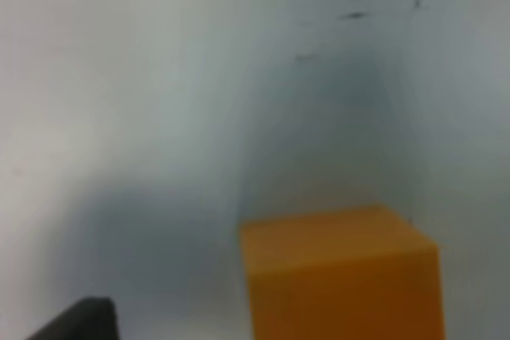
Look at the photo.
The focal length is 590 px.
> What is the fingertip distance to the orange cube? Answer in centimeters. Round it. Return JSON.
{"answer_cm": 1}
